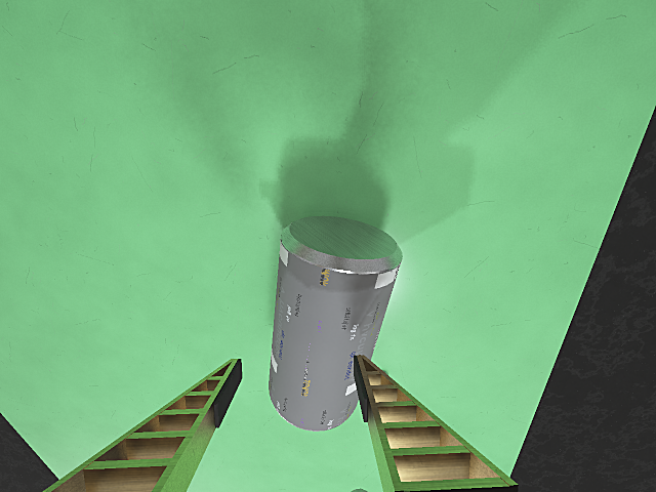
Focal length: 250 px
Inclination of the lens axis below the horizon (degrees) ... 66
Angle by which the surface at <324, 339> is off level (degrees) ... 1
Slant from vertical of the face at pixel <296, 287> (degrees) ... 56
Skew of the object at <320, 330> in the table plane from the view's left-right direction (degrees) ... 81
